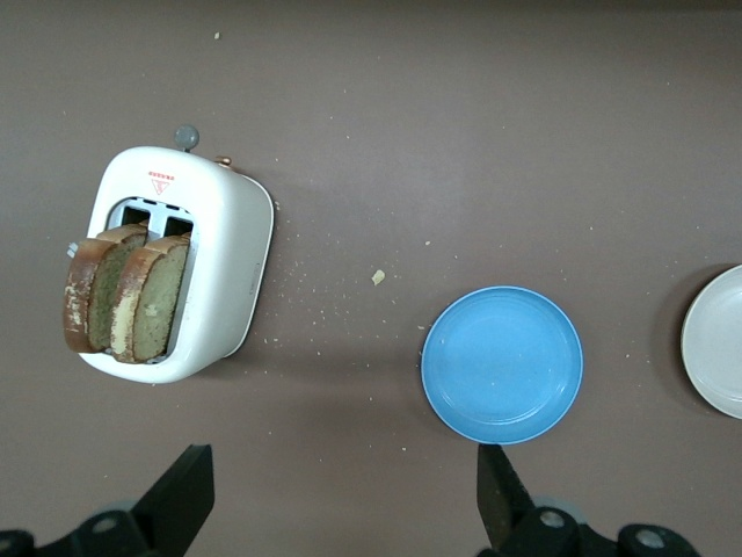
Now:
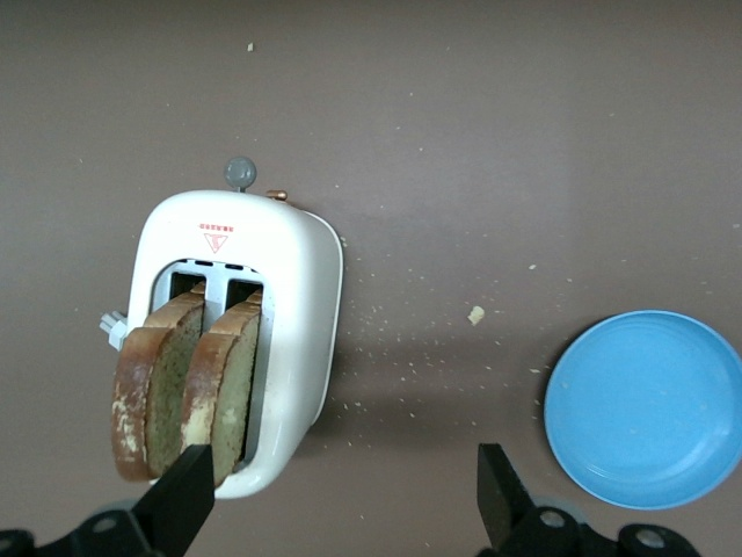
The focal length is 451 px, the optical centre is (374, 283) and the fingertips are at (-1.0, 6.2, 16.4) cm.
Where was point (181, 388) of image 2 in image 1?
[117, 284]
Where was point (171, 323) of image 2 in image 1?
[116, 239]
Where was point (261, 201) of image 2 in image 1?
[199, 160]
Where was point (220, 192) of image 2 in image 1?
[168, 149]
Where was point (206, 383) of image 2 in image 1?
[134, 280]
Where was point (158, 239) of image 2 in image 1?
[116, 180]
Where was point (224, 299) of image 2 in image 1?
[163, 231]
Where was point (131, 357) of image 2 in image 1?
[82, 257]
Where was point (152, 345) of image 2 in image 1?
[99, 250]
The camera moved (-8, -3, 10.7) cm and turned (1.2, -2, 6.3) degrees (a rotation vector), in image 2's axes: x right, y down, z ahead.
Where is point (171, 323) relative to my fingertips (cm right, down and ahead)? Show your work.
Same point in image 1: (116, 239)
Lens distortion: small
With the camera's turn undone = (116, 239) rotated by (-1.2, 2, -6.3) degrees = (134, 276)
Disparity in y = 276 − 323 = -47 px
Pixels from centre = 276 − 283 = -7 px
Depth = (focal length × move down − pixels from centre × move ahead) ÷ disparity = (451 × (-3) − (-7) × 10.7) ÷ (-47) = (-1353 − (-74.9)) ÷ (-47) = -1278.1 ÷ (-47) = 27.2 cm
Right of the camera ≈ -12.4 cm
Down from the camera ≈ 2.4 cm
From the fingertips = (right, down, depth) − fingertips = (-12.4, 2.4, 27.2) − (-1.0, 6.2, 16.4) = (-11.4, -3.8, 10.8) cm
Between the fingers? no
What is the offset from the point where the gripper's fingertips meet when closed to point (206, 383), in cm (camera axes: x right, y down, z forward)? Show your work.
Same point in image 1: (134, 280)
Lens distortion: small
With the camera's turn undone = (134, 280) rotated by (-1.2, 2, -6.3) degrees = (155, 314)
Disparity in y = 314 − 383 = -69 px
Pixels from centre = 314 − 283 = 31 px
Depth = (focal length × move down − pixels from centre × move ahead) ÷ disparity = (451 × (-3) − 31 × 10.7) ÷ (-69) = (-1353 − 331.7) ÷ (-69) = -1684.7 ÷ (-69) = 24.4 cm
Right of the camera = (x − centre x) × depth ÷ focal length = (206 − 374) × 24.4 ÷ 451 = -9.1 cm
Down from the camera = (y − centre y) × depth ÷ focal length = (383 − 283) × 24.4 ÷ 451 = 5.4 cm
From the fingertips = (right, down, depth) − fingertips = (-9.1, 5.4, 24.4) − (-1.0, 6.2, 16.4) = (-8.1, -0.8, 8.0) cm
Between the fingers? no
